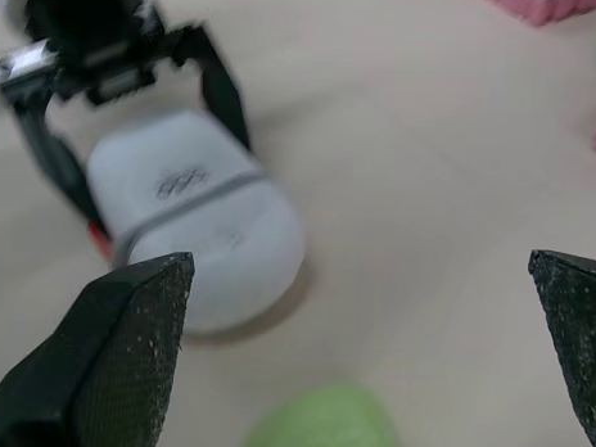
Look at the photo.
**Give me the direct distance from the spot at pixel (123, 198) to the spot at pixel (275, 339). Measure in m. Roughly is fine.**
0.08 m.

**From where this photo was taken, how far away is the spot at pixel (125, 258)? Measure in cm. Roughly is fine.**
19 cm.

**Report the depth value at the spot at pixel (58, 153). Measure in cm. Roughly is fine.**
21 cm.

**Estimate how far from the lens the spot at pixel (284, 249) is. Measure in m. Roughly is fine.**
0.19 m.

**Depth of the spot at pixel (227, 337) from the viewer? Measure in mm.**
199 mm.

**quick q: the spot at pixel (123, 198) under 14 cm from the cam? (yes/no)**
No.

